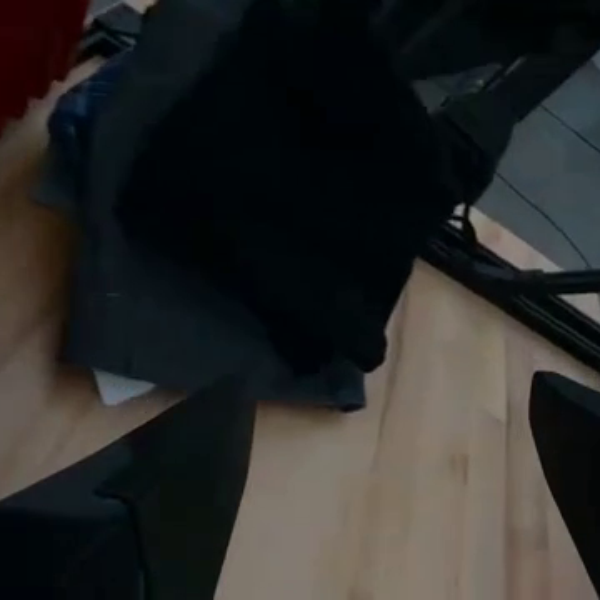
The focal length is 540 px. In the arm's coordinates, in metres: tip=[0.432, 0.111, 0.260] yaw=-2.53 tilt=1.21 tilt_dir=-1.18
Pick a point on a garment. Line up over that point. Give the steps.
Garment: at (264, 199)
Where the gripper would land: below the picture
Gap right in the picture ≈ -0.009 m
Gap up in the picture ≈ 0.224 m
Picture right, in the arm's axes = (cos(yaw), sin(yaw)) = (cos(-2.53), sin(-2.53)) = (-0.819, -0.574)
Picture up, in the arm's axes = (-sin(yaw), cos(yaw)) = (0.574, -0.819)
Move = gap right × picture right + gap up × picture up = -0.009 × (-0.819, -0.574) + 0.224 × (0.574, -0.819) = (0.136, -0.178) m
Goal = tip + move = (0.432, 0.111) + (0.136, -0.178) = (0.568, -0.067) m
Distance to move = √(0.136² + (-0.178)²) = 0.224 m
Already lined up (within 0.02 m)? 0.224 ≥ 0.02, so no
